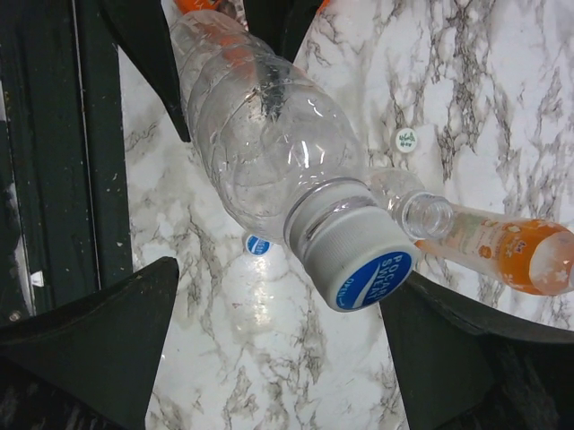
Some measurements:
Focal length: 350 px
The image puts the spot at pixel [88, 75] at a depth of 13.3 inches.
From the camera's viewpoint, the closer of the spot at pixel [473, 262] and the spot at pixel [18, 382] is the spot at pixel [18, 382].
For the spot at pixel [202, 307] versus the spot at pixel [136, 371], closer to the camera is the spot at pixel [136, 371].
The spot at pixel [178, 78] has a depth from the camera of 7.0 inches.
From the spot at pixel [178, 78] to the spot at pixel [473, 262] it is 12.0 inches.
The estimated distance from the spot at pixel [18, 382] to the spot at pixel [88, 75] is 14.0 inches.
